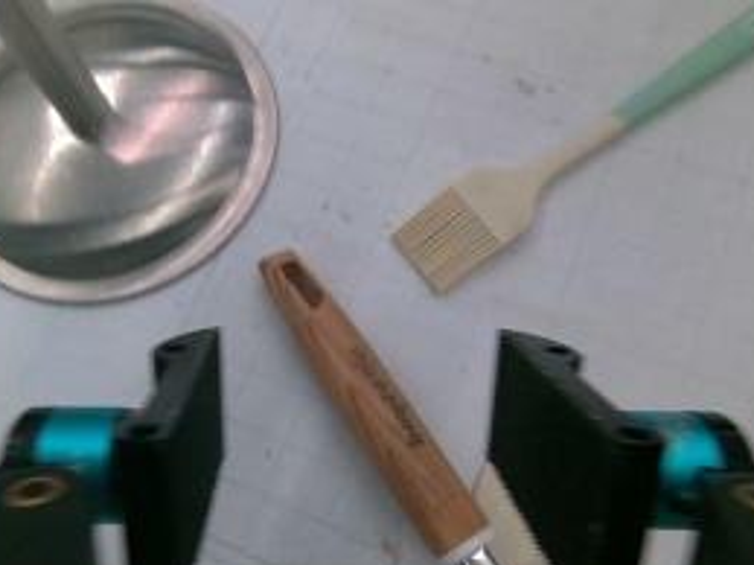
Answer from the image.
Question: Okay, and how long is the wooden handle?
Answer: 12 centimeters

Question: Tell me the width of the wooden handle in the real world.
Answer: 2 centimeters

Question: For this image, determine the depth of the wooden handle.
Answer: 19 centimeters

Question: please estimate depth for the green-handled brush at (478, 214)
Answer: 23 centimeters

